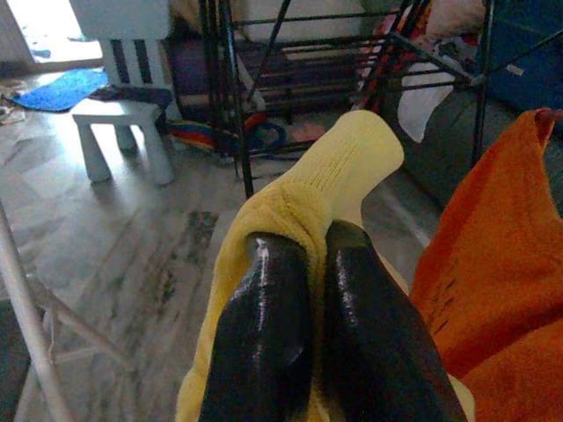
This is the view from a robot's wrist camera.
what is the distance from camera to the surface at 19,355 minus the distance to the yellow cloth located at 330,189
322 mm
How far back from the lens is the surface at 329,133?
115 mm
